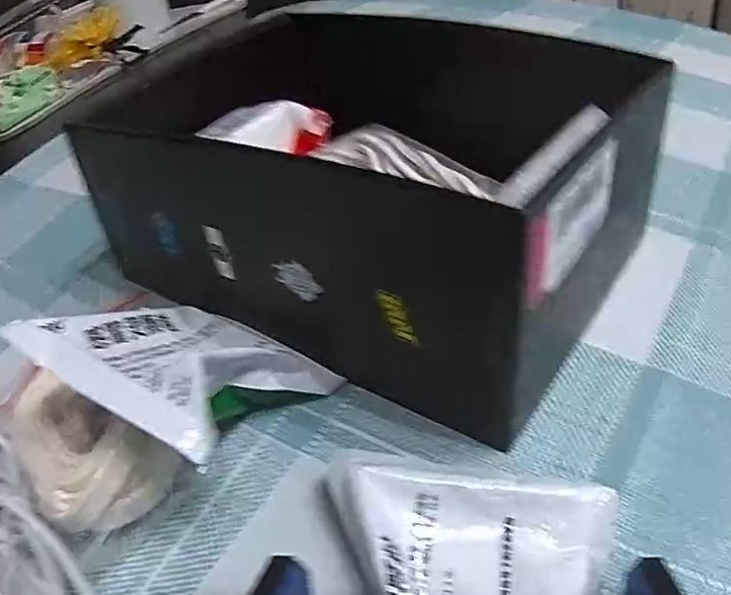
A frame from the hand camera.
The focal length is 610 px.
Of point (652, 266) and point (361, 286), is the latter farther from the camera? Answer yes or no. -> No.
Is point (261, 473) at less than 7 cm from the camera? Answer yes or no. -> No.
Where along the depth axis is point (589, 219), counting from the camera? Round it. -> Somewhere near 14 cm.
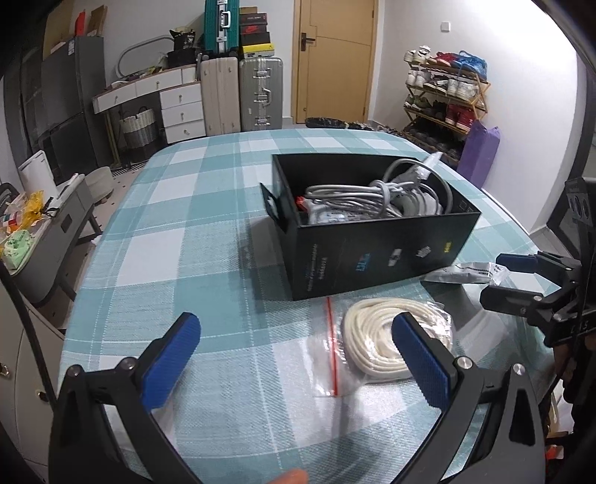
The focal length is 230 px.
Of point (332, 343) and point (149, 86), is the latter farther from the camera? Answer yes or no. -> Yes.
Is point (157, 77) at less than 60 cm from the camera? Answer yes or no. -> No.
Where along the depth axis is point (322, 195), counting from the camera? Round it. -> Somewhere near 15 cm.
